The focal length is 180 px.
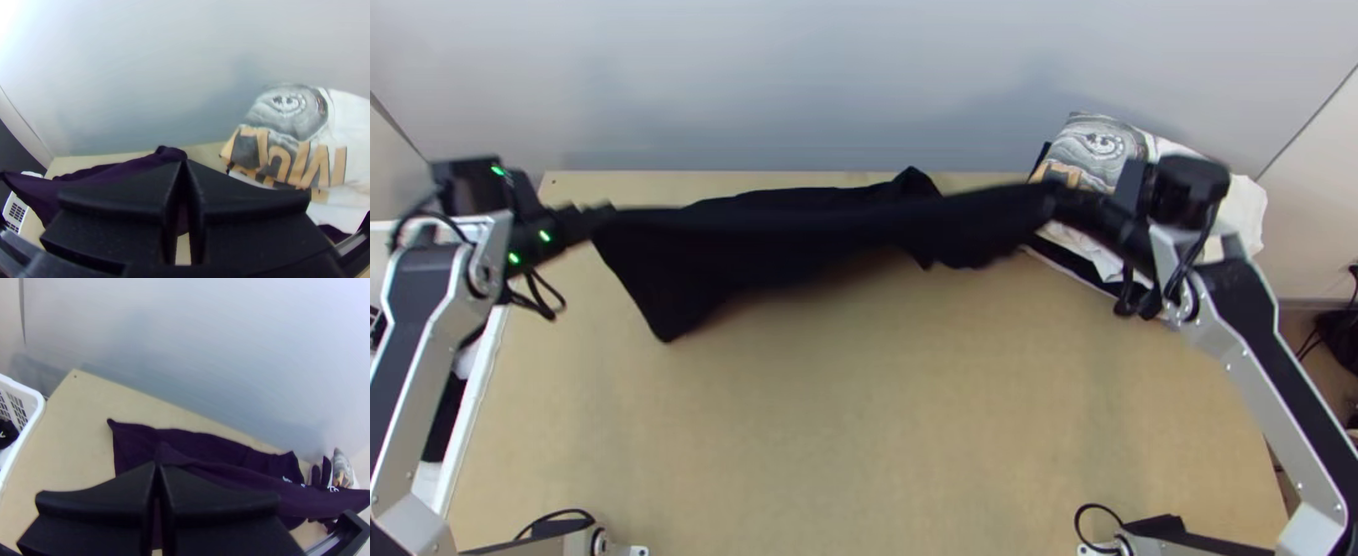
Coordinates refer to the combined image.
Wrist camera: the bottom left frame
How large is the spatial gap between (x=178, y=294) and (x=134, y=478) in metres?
0.441

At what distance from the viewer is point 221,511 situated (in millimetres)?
39

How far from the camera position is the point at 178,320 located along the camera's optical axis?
42.1 centimetres

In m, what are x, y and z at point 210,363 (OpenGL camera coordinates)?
(0.078, 0.157, -0.505)

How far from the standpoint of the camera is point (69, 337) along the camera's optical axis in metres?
0.470

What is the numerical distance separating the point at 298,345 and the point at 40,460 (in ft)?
2.272

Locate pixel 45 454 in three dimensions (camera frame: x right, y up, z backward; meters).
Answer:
(-0.272, -0.075, -0.265)

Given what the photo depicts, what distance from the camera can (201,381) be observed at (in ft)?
1.830

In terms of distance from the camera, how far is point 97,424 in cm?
35.6

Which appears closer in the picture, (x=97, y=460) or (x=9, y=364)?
(x=97, y=460)

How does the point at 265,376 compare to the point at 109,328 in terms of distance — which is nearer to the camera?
the point at 109,328

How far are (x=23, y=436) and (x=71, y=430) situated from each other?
11.5cm

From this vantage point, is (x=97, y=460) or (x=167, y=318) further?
(x=167, y=318)

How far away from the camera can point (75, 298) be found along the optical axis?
0.366 m

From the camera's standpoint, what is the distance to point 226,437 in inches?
19.34

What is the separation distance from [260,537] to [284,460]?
0.591 metres

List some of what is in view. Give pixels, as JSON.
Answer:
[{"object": "white basket", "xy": [20, 432]}, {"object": "dark cloth", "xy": [241, 484]}]

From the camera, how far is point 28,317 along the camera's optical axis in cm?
39.4
